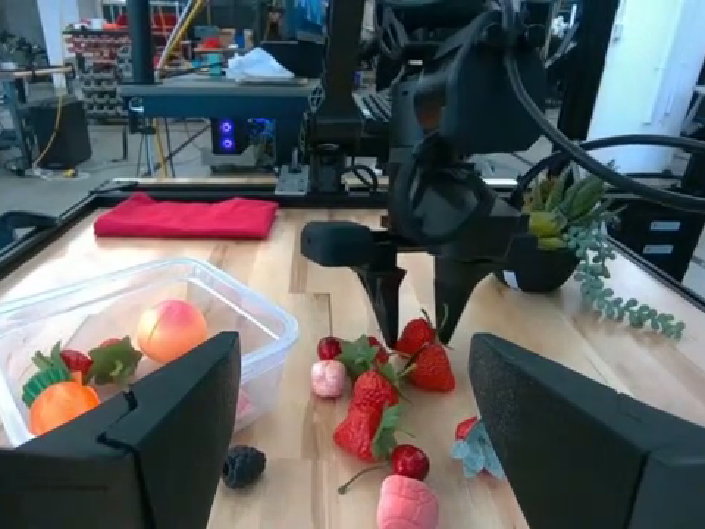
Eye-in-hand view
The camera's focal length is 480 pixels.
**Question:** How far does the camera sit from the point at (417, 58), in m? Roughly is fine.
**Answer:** about 0.31m

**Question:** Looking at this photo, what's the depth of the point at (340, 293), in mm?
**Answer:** about 505mm

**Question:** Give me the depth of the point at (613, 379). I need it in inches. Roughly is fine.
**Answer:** about 15in

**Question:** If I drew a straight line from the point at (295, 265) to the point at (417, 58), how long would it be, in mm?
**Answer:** about 302mm

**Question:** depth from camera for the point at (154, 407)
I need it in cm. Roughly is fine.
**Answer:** about 7cm

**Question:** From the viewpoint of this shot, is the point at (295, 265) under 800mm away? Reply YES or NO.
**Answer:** YES

